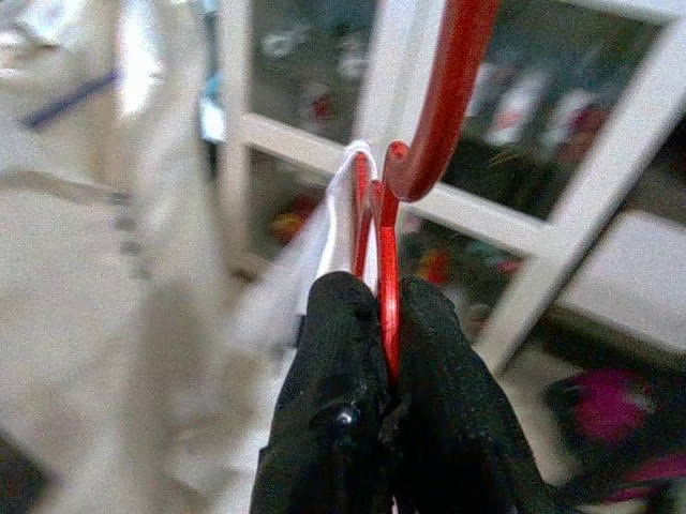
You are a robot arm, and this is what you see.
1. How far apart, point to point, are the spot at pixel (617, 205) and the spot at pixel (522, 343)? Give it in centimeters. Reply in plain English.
roughly 38.5 cm
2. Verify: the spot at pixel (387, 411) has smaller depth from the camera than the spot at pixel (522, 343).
yes
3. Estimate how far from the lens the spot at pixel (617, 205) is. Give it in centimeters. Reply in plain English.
The spot at pixel (617, 205) sits about 68.8 cm away.
